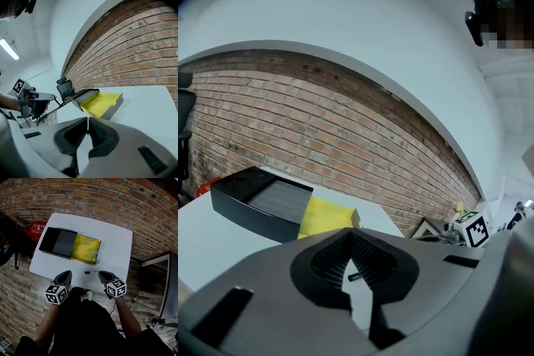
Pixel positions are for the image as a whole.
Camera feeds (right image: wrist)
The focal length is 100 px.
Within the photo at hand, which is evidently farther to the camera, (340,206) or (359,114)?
(359,114)

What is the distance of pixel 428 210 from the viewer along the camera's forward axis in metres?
0.931

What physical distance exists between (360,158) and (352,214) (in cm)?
32.8

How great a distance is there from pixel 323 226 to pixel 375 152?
1.619ft

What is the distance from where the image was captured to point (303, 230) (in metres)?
0.257

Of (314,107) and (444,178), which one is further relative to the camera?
(444,178)

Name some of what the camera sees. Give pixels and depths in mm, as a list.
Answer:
- box [254, 198]: 193 mm

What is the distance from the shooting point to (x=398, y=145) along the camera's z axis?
0.642m

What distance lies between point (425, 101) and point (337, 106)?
0.496 m

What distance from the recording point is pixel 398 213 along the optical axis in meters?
0.823

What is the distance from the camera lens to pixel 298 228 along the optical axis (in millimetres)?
190

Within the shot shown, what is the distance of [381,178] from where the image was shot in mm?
684

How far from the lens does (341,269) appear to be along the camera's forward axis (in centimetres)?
7.7

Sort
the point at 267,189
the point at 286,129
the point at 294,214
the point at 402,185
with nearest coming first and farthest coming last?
the point at 294,214 < the point at 267,189 < the point at 286,129 < the point at 402,185

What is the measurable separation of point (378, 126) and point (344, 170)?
0.334m

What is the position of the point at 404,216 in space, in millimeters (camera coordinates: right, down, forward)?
(427, 338, 856)

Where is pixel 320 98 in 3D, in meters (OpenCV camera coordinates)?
(-0.180, -0.423, 0.456)

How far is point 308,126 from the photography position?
19.19 inches
